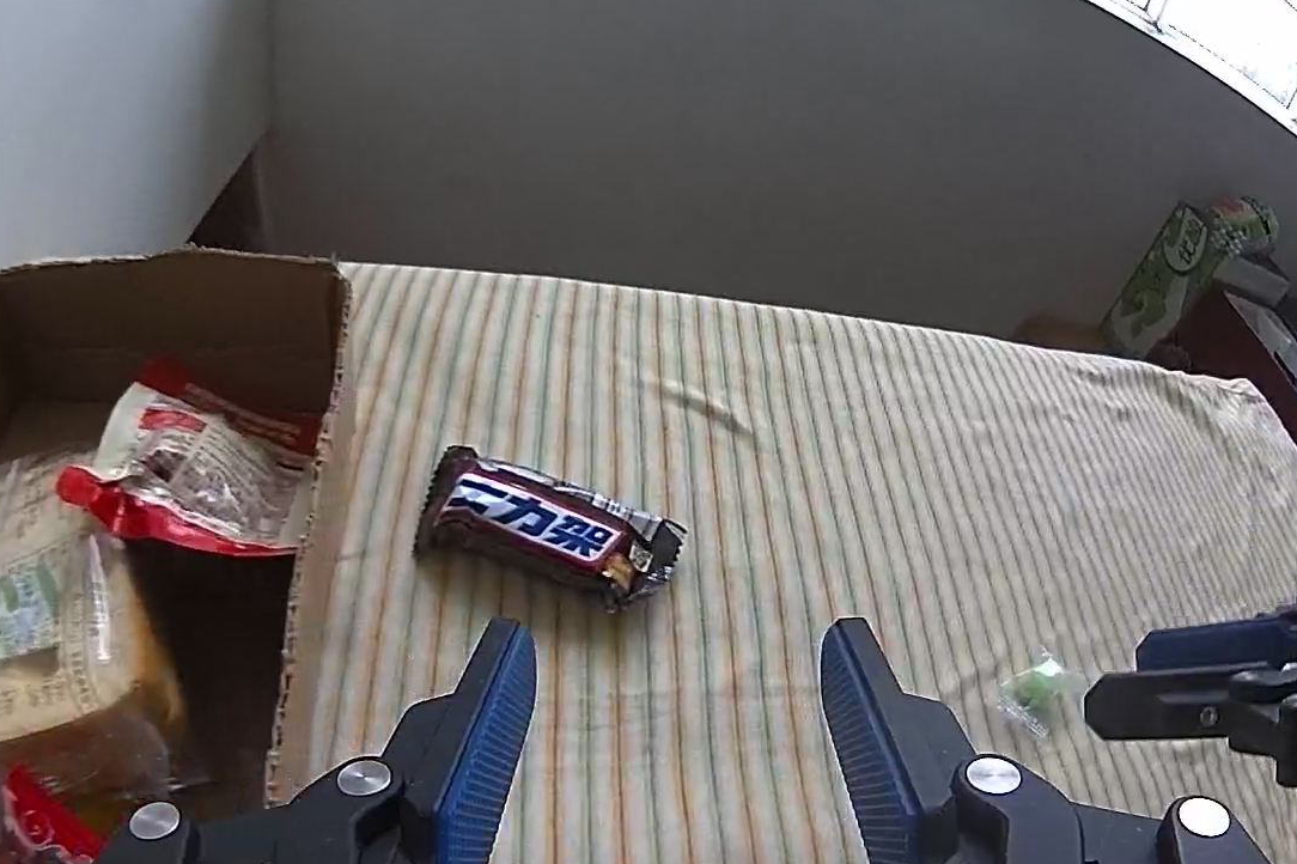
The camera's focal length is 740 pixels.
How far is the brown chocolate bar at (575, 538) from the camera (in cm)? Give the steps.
Real size ≈ 8.3 cm
Edges: (427, 495), (672, 567)
Size in pixels = sqrt((672 - 427)^2 + (567 - 495)^2) = 255 px
Depth = focal length * real size / size in pixels = 740 * 8.3 / 255 = 24.1 cm
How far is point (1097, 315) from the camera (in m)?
0.958
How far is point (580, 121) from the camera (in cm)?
68.9
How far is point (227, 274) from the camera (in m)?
0.209
